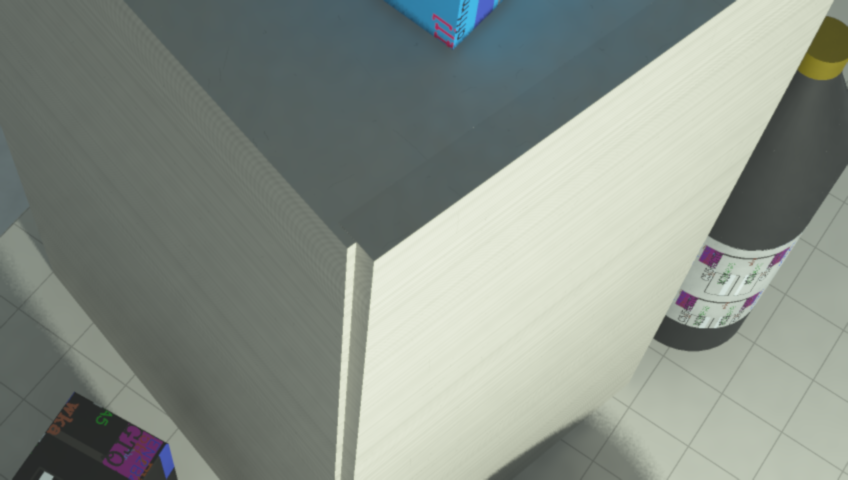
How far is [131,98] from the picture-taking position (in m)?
0.55

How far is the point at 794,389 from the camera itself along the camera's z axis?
3.242 feet

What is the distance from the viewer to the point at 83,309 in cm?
97.4

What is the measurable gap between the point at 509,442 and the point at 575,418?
0.11 metres

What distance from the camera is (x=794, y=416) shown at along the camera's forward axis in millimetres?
979

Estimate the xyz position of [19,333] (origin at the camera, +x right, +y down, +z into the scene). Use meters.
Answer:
(-0.274, 0.063, 0.965)

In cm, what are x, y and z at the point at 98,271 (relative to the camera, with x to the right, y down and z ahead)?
(-19.2, 1.9, 83.9)

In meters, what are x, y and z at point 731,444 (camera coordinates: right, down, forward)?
(0.208, 0.139, 0.966)

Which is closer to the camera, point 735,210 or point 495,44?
point 495,44

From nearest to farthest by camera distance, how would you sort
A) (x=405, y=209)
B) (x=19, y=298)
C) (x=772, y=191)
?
(x=405, y=209) → (x=772, y=191) → (x=19, y=298)

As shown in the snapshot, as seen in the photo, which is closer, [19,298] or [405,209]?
[405,209]

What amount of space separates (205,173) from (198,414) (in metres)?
0.35

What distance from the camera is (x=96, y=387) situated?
3.122ft

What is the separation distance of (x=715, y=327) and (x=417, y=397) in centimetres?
40.2

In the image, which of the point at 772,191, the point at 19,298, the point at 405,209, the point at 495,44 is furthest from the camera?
the point at 19,298

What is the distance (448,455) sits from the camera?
745 millimetres

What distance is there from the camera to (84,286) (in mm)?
913

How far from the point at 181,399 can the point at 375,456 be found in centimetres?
26.1

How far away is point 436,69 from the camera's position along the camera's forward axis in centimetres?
48.4

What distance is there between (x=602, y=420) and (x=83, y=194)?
0.40 meters

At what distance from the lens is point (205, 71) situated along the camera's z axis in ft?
1.56

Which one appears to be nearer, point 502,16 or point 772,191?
point 502,16

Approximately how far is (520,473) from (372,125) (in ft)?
1.70
